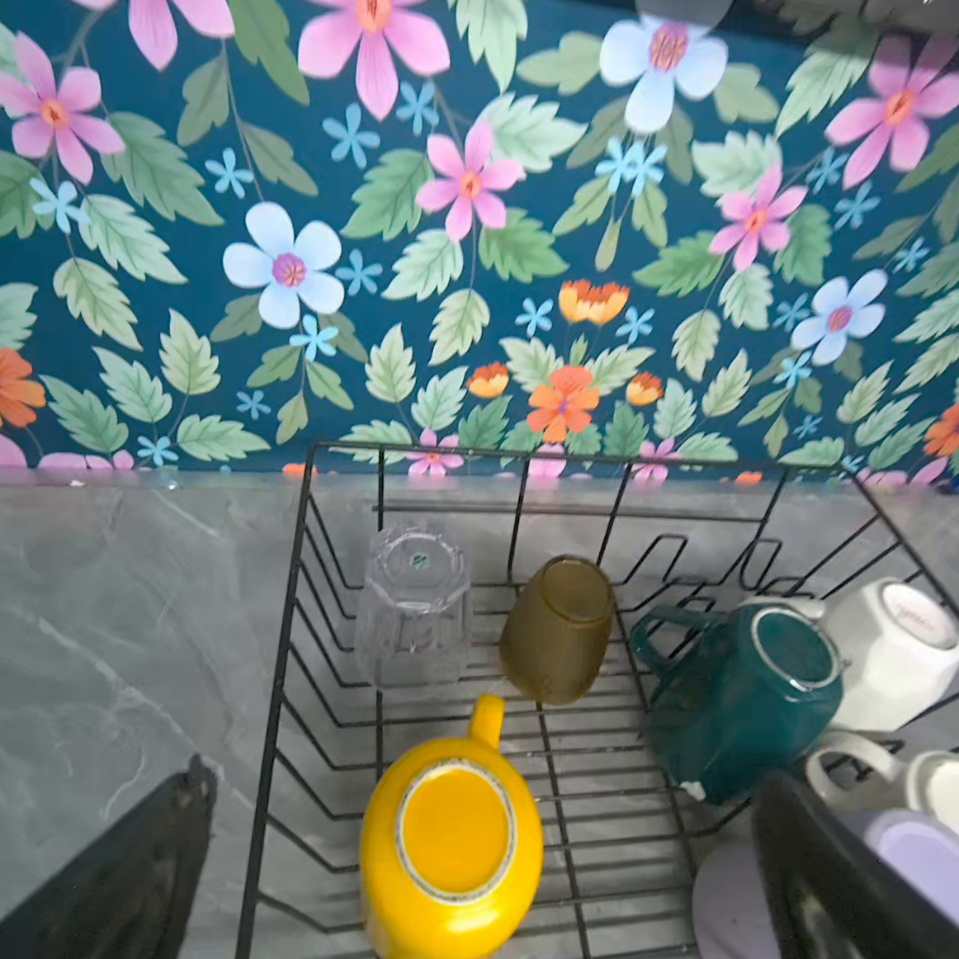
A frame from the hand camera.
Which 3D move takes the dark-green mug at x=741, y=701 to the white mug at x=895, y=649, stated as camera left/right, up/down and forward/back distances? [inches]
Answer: right by 3.9 inches, up by 0.8 inches, forward by 0.8 inches
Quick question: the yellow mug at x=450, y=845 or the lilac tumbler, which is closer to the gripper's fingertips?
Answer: the yellow mug
